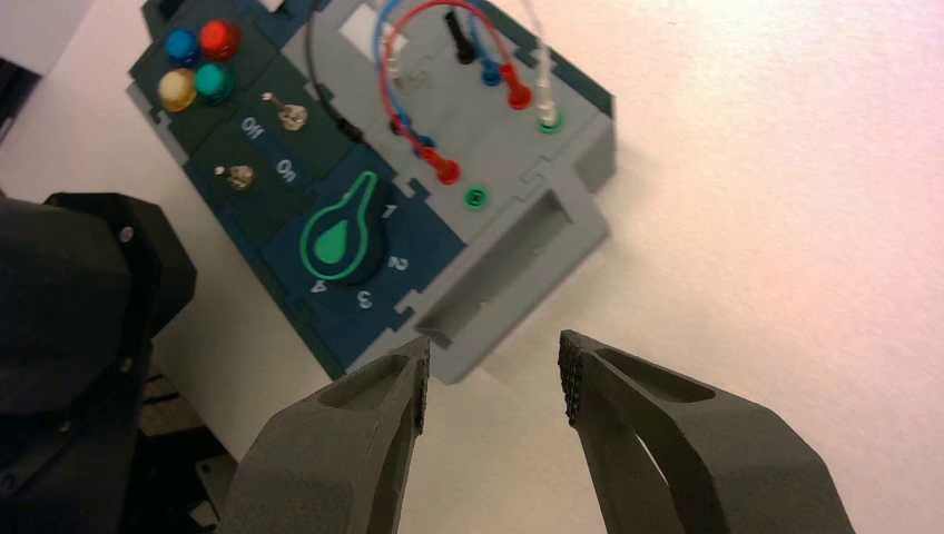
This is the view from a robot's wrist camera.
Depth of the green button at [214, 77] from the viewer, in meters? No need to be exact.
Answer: About 0.33 meters from the camera.
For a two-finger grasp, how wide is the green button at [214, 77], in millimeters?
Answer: I'd put it at 25 millimeters.
